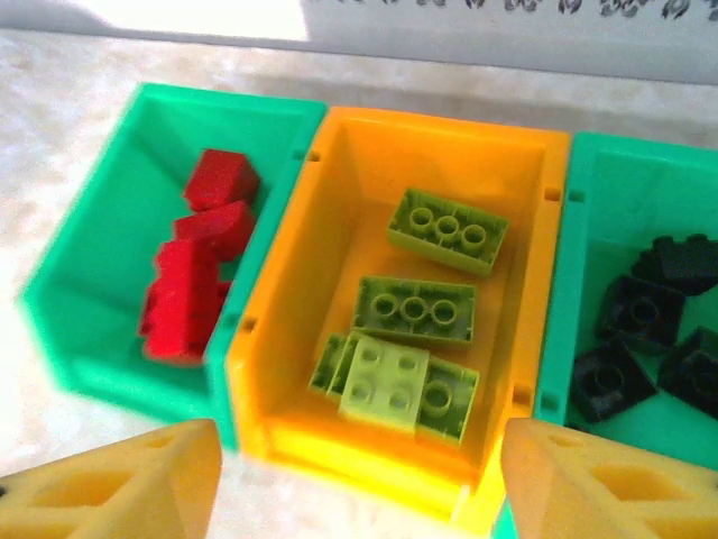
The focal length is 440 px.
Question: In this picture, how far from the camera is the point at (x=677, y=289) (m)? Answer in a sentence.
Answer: Relative to the camera, the point at (x=677, y=289) sits at a depth of 0.221 m.

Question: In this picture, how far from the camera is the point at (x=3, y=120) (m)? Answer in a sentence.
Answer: Relative to the camera, the point at (x=3, y=120) sits at a depth of 0.387 m.

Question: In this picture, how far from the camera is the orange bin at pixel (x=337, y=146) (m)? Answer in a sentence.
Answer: Relative to the camera, the orange bin at pixel (x=337, y=146) sits at a depth of 0.225 m.

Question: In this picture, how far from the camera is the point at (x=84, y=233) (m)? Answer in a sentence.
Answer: Relative to the camera, the point at (x=84, y=233) sits at a depth of 0.234 m.

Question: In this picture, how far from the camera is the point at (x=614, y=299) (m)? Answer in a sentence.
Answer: Relative to the camera, the point at (x=614, y=299) sits at a depth of 0.223 m.

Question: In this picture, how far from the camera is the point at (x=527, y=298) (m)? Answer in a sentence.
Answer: Relative to the camera, the point at (x=527, y=298) sits at a depth of 0.177 m.

